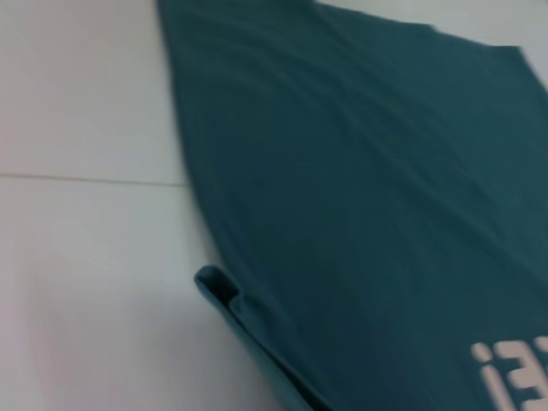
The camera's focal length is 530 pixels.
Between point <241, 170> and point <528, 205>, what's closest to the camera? point <241, 170>
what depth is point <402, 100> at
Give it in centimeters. 55.6
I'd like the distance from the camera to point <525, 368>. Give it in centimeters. 35.7
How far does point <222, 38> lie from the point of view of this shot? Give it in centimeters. 50.9
